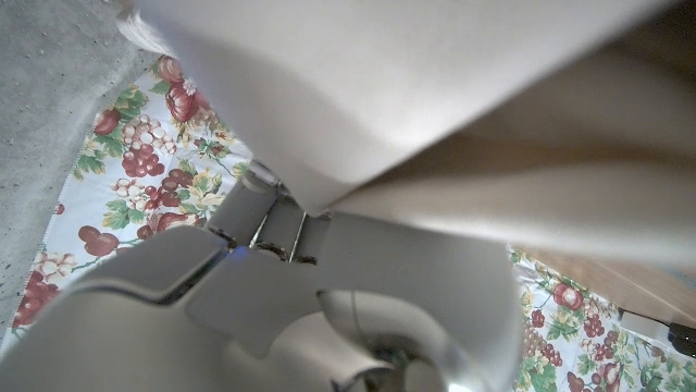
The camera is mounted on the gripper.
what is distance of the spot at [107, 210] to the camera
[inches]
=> Roughly 17 in.
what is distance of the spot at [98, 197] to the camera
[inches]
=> Roughly 16 in.
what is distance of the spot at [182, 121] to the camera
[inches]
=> Roughly 19 in.
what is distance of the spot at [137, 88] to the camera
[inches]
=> Roughly 18 in.
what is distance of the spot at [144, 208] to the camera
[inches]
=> Roughly 18 in.
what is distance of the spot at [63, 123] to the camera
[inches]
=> Roughly 15 in.
